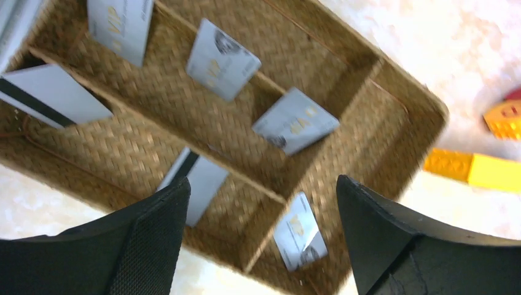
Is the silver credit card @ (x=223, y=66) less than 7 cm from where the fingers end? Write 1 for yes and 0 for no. 0
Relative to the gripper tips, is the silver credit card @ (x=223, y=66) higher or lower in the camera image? higher
